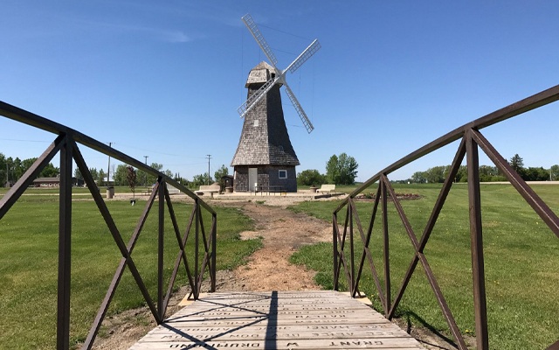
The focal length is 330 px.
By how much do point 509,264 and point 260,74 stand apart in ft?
87.5

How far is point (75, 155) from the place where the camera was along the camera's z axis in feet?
5.67

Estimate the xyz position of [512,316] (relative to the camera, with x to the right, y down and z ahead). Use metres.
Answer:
(3.03, 1.84, 4.24)

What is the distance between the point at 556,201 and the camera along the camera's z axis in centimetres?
1828

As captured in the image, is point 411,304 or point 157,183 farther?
point 411,304

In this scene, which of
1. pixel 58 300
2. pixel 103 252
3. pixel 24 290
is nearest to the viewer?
pixel 58 300

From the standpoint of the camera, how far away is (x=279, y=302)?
3885mm

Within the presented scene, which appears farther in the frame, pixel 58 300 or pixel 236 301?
pixel 236 301

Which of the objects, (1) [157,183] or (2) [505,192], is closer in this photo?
(1) [157,183]

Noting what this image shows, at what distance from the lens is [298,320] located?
113 inches

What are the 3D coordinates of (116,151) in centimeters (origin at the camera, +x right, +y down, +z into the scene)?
(-116, -16, 232)

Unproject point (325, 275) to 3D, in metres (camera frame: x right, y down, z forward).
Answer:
(0.91, 1.98, 6.46)

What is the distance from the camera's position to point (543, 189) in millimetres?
27922

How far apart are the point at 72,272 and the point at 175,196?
2587 cm

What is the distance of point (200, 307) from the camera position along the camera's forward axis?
365 centimetres

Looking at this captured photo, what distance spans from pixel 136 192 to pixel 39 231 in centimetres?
2858

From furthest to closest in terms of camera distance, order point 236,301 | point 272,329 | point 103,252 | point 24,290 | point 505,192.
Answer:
point 505,192 > point 103,252 > point 24,290 > point 236,301 > point 272,329

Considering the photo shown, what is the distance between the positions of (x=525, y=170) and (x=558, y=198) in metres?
26.4

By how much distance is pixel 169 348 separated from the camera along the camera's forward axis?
2.20 m

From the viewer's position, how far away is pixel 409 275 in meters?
2.65

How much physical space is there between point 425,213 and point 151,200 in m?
14.9

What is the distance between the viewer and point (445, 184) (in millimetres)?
2096

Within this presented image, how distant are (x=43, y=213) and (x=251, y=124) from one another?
17705mm
